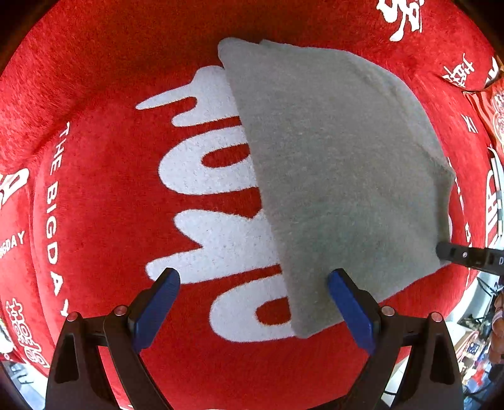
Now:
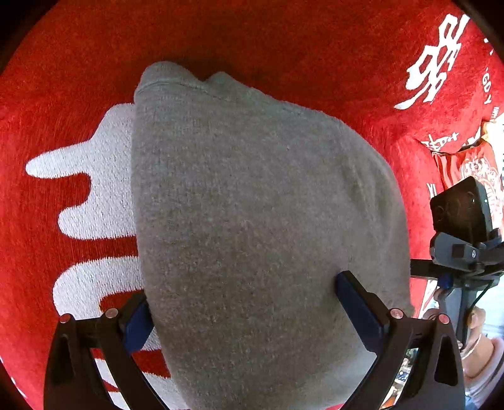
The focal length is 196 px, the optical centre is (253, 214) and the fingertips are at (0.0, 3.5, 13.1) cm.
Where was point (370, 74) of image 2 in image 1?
[354, 17]
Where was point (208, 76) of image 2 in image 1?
[258, 43]
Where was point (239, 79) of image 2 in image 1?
[276, 41]
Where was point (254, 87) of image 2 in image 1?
[286, 43]
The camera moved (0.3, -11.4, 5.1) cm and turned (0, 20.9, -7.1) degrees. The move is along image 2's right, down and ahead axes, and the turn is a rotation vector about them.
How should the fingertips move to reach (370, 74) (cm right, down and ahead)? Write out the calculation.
Same point in image 1: (354, 17)
Lens distortion: too large to triangulate
Depth ≈ 11.9 cm
Right of the camera ≈ 10.7 cm
Down from the camera ≈ -12.7 cm
From the fingertips = (right, down, depth) - fingertips = (10.7, -12.7, 11.9) - (0.0, 3.5, 13.1) = (10.7, -16.2, -1.2) cm
Between the fingers? no
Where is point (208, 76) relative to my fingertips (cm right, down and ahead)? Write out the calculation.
Same point in image 1: (258, 43)
Lens distortion: too large to triangulate
Depth ≈ 12.0 cm
Right of the camera ≈ -3.4 cm
Down from the camera ≈ -10.6 cm
From the fingertips = (right, down, depth) - fingertips = (-3.4, -10.6, 12.0) - (0.0, 3.5, 13.1) = (-3.4, -14.1, -1.1) cm
Between the fingers? no
